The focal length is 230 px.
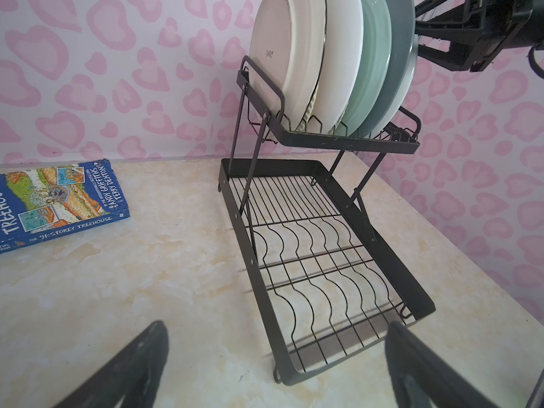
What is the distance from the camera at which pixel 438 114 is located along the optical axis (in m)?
0.700

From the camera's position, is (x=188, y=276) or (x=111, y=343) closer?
(x=111, y=343)

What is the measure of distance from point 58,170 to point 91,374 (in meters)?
0.333

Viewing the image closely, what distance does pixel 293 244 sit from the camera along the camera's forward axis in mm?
485

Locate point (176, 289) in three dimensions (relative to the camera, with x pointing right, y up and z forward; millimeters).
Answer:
(-149, -125, 358)

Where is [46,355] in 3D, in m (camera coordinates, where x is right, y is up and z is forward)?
(-0.262, -0.165, 0.266)

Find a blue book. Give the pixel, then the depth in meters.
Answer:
[36, 208], 0.362 meters

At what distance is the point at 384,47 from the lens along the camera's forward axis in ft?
0.862

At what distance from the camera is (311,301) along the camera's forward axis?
1.330 ft

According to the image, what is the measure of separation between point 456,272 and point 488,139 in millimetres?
351

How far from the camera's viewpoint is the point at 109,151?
20.87 inches

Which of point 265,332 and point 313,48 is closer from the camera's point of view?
point 313,48

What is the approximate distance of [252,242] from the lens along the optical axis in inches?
14.38

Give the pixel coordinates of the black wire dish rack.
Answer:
[324,141]

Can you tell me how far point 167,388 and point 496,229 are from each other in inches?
32.65

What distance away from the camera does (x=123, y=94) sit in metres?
0.476

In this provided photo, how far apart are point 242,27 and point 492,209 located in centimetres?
78.0

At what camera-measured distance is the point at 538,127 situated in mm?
537

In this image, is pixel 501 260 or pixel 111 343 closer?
pixel 111 343
